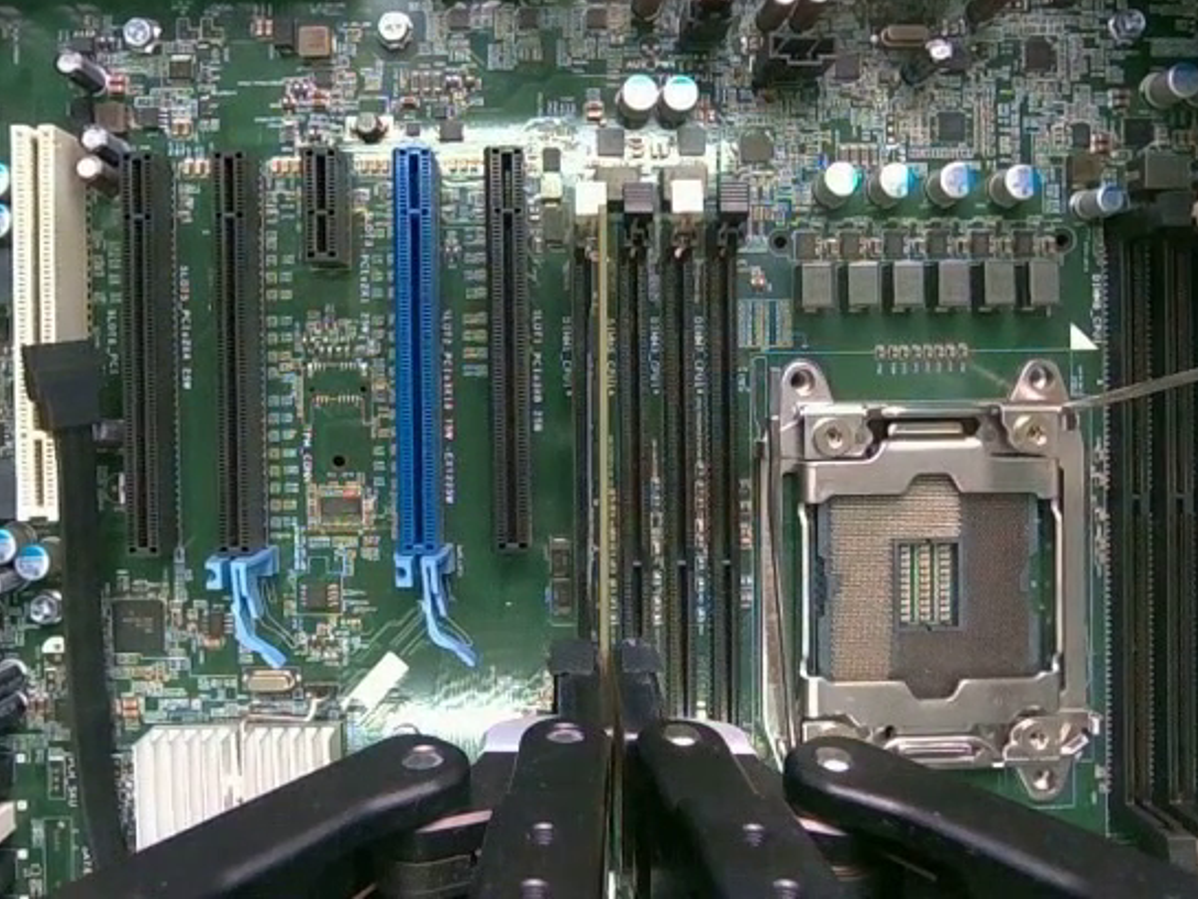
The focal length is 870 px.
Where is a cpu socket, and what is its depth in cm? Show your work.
Position in the image: (933, 515)
Opposite edges: (781, 585), (1086, 573)
Apparent size = sqrt((1086 - 781)**2 + (585 - 573)**2) = 305 px
True size ~ 7.2 cm
Distance from the camera = focal length * true size / apparent size = 870 * 7.2 / 305 = 20.5 cm
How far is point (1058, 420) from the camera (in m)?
0.199
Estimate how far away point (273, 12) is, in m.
0.200
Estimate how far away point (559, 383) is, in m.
0.200
